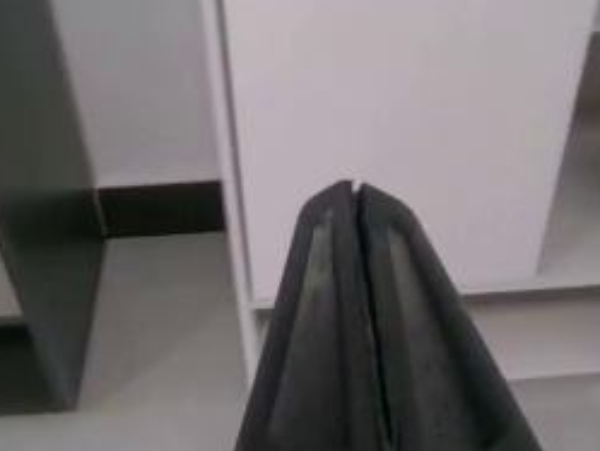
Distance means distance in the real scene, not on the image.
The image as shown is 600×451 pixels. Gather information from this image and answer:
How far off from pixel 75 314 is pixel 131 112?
22.3 centimetres

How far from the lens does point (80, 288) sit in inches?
31.34

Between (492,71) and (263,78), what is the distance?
156 millimetres

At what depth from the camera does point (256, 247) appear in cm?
61.7

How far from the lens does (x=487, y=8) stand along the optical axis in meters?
0.507

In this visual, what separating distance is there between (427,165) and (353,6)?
0.463ft

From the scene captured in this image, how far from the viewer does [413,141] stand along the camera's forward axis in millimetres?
568

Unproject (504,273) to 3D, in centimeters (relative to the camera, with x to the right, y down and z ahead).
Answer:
(17.3, 4.1, 66.6)

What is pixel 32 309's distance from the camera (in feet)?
2.103

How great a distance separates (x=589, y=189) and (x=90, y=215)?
514mm

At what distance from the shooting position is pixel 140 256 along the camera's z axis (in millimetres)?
881

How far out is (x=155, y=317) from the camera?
2.706 ft

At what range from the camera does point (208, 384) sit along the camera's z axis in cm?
76.4

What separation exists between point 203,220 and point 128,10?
267 mm

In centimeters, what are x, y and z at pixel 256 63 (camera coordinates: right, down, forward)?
(-2.9, -10.5, 51.6)

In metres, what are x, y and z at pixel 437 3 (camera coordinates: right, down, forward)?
(0.087, -0.140, 0.502)

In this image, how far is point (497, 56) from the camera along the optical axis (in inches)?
20.83

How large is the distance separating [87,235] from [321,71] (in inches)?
16.11
